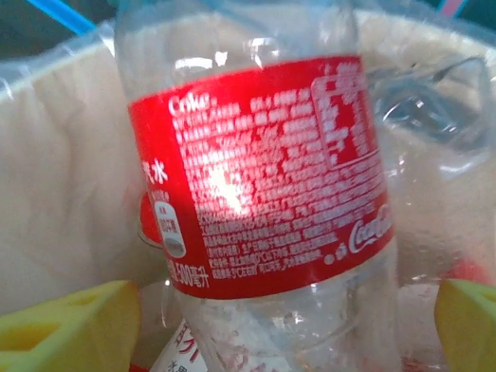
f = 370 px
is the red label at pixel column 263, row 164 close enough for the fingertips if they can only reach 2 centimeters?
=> no
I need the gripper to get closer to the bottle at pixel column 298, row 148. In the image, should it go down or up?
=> up
